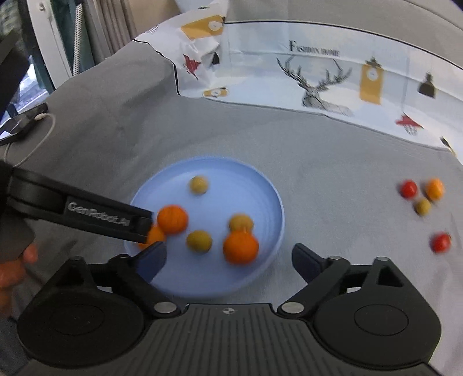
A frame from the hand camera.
Suppose someone at the camera is told the yellow-green fruit seen at 198,240 is rightward of the red tomato seen at 409,189. Were they told the truth? No
If this image were projected onto a thin screen and watched from behind the screen, would the yellow-green fruit seen at 198,240 appear to the right or left of the red tomato seen at 409,189? Right
